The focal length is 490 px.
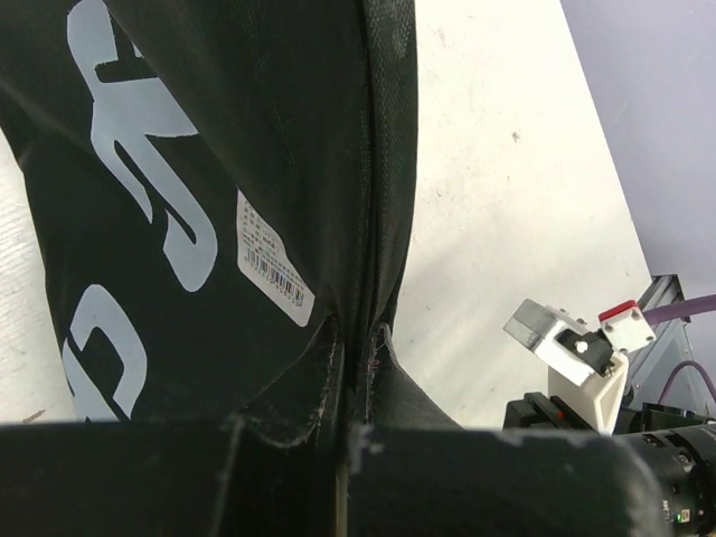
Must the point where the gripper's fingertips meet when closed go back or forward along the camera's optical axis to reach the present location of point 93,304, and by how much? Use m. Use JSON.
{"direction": "forward", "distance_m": 0.141}

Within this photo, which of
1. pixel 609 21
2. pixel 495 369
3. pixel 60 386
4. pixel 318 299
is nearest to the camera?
pixel 318 299

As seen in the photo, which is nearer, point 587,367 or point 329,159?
point 329,159

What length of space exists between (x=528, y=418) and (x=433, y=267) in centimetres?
23.9

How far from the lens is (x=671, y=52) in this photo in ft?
1.995

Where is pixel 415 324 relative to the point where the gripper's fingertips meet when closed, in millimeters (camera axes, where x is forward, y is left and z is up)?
(321, -57, -36)

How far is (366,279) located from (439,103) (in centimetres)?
42.9

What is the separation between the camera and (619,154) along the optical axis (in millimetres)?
716

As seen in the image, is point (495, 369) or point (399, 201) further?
point (495, 369)

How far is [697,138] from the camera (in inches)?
25.22

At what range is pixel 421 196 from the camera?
1.574 feet

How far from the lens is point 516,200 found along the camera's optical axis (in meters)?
0.559

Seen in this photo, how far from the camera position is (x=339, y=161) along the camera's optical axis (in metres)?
0.112

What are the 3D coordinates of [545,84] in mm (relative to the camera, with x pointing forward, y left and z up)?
(595, -234, 229)

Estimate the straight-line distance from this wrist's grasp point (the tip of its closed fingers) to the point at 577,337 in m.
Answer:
0.136

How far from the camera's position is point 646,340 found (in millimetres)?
218

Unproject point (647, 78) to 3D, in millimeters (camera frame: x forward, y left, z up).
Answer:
(640, -393, 257)

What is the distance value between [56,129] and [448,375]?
0.390m

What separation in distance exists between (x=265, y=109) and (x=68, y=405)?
0.907 feet

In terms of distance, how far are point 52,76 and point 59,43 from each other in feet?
0.083

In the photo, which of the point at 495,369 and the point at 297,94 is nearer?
the point at 297,94

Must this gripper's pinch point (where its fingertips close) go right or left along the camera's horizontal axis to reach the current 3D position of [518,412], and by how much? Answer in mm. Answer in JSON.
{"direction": "right", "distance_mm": 91}

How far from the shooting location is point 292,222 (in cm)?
14.0

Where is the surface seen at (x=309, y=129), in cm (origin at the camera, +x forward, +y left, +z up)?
(11.9, 1.2, 3.4)

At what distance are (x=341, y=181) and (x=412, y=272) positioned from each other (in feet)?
1.190

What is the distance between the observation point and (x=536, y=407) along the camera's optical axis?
10.59 inches

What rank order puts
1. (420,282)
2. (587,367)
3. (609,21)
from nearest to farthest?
(587,367)
(420,282)
(609,21)
